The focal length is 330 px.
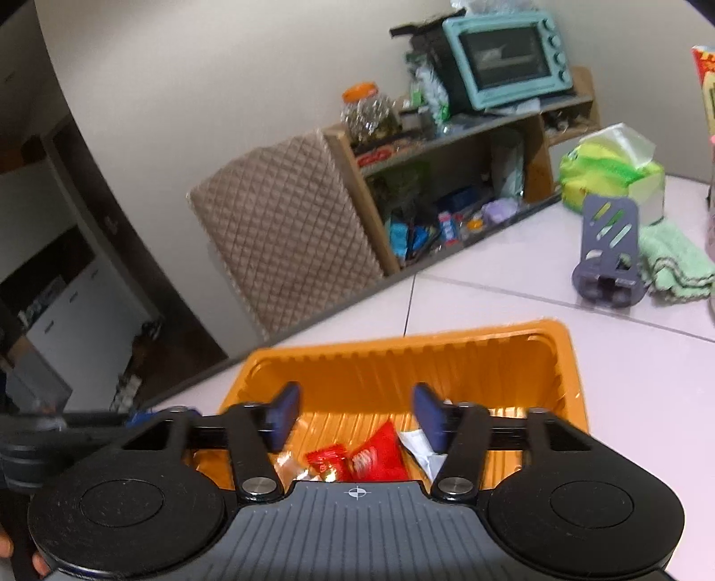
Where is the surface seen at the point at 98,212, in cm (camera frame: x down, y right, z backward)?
(-84.7, -226.1, -217.8)

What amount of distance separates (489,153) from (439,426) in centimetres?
131.9

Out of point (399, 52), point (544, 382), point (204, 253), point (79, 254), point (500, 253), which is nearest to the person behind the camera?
point (544, 382)

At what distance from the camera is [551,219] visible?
0.405 meters

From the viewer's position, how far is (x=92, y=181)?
2.023 metres

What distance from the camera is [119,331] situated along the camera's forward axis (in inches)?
88.67

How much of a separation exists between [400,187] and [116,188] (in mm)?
1061

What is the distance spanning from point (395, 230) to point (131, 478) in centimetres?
94.2

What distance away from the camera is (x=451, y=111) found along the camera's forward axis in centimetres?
92.5

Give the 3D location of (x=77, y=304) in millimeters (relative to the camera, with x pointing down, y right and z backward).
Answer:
(-37, -2082, -1837)

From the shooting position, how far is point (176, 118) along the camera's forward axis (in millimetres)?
874

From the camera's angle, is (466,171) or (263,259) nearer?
(263,259)

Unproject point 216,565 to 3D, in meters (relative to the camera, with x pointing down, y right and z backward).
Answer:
(0.038, -0.021, -0.035)

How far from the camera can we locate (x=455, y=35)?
670 mm

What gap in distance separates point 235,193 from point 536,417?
953mm

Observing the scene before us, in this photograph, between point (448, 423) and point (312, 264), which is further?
point (312, 264)

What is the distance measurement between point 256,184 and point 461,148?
0.781 m

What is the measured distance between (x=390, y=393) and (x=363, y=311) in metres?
0.163

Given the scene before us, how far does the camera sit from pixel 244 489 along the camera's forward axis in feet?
0.182

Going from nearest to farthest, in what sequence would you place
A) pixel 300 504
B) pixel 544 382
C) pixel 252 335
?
pixel 300 504, pixel 544 382, pixel 252 335

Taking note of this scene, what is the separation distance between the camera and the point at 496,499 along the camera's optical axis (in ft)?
0.167

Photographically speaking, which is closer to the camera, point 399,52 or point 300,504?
point 300,504

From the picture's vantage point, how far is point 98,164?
85.7 centimetres
